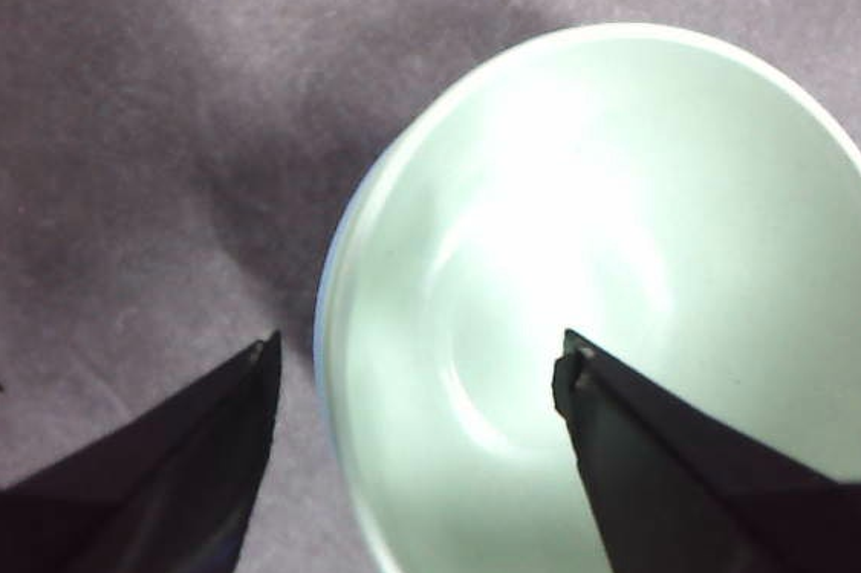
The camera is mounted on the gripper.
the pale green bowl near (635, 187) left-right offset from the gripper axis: 66 mm right
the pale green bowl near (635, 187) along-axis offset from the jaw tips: 88 mm
